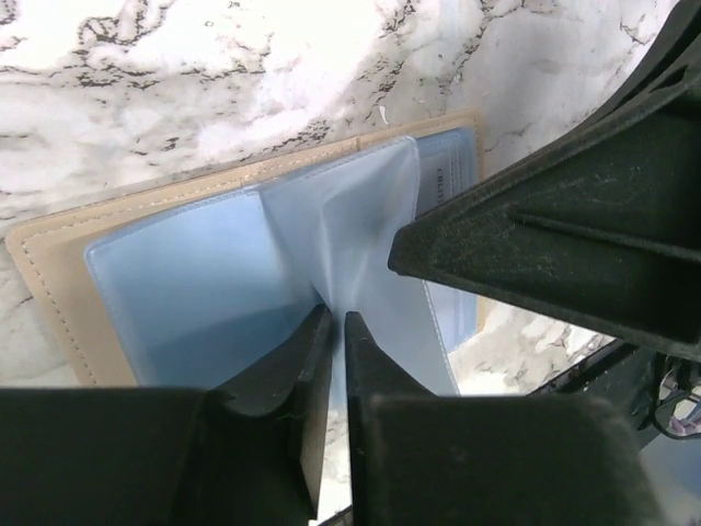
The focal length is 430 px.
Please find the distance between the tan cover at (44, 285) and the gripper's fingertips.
I estimate 3.3 in.
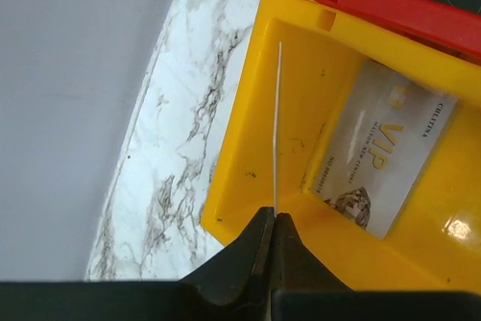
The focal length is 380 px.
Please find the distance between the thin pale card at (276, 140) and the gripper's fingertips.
I estimate 2.2 in.
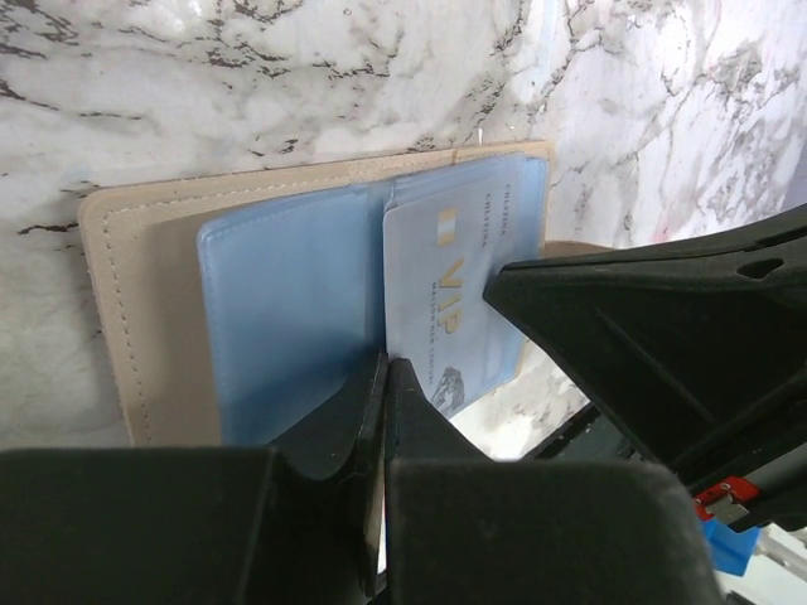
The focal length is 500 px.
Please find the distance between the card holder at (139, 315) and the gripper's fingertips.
I estimate 2.8 in.
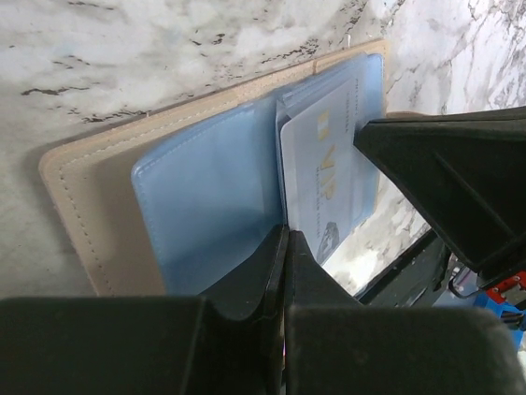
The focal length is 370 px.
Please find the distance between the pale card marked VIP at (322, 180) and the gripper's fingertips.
I estimate 1.2 in.
